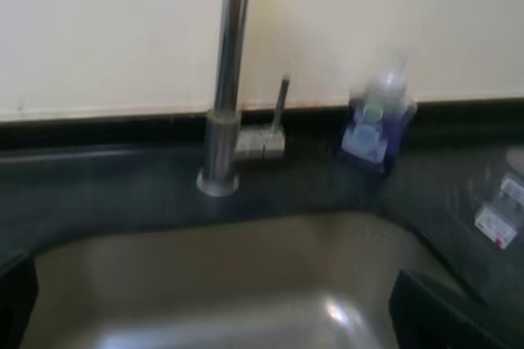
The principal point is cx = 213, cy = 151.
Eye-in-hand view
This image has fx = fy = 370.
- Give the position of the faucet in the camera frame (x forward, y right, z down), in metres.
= (0.401, 0.044, -0.009)
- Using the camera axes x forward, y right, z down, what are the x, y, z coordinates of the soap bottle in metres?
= (0.434, 0.202, -0.050)
